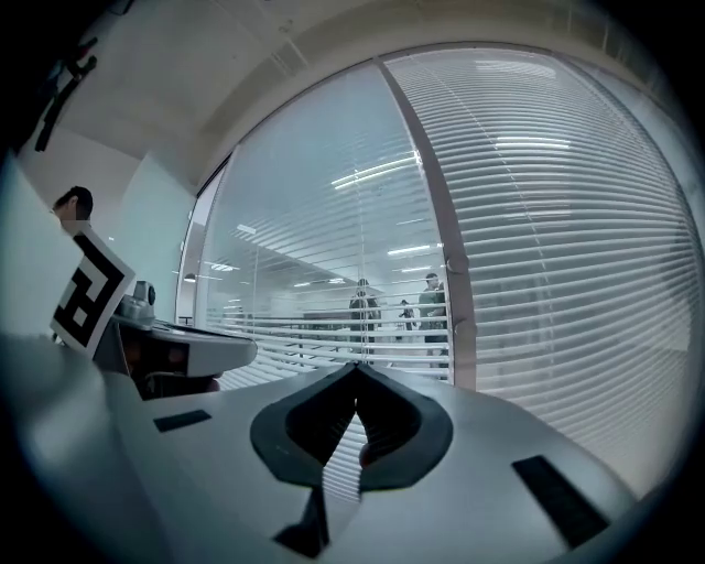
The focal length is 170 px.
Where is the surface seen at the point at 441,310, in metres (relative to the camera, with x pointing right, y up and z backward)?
(0.138, -0.048, -0.244)

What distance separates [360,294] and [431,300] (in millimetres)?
127

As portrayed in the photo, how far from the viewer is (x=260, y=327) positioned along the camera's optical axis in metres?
0.42

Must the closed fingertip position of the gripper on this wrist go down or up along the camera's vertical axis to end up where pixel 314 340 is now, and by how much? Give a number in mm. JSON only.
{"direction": "down", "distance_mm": 78}

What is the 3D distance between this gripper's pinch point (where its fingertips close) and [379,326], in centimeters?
19.2

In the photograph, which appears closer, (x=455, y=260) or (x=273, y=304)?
(x=455, y=260)

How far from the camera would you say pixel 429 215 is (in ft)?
0.90

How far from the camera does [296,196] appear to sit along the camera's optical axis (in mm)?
436

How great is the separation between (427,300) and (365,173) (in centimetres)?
31.2

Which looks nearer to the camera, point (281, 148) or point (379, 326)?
point (379, 326)

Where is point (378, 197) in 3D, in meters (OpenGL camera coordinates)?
(0.051, 0.173, -0.327)

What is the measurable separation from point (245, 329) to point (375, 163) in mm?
588

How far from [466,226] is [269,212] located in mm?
537

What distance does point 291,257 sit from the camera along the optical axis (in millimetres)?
407

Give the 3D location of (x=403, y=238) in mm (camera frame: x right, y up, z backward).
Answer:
(91, 76, -293)

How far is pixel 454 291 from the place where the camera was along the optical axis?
8.98 inches

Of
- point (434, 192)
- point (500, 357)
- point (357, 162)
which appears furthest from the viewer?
point (357, 162)

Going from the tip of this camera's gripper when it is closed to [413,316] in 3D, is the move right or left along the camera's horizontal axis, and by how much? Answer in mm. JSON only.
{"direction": "right", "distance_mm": 106}

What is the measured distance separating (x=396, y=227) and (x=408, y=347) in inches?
8.57

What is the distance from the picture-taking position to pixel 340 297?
1.081 ft

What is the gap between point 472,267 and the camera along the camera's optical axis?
0.23 m

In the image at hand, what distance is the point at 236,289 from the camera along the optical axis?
0.50 meters

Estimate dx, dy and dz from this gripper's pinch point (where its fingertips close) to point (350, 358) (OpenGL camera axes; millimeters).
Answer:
(1, -97, -194)

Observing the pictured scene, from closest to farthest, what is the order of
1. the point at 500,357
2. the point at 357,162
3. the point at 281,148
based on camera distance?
the point at 500,357, the point at 357,162, the point at 281,148

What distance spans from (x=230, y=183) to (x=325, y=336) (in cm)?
95.7

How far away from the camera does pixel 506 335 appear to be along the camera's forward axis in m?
0.19
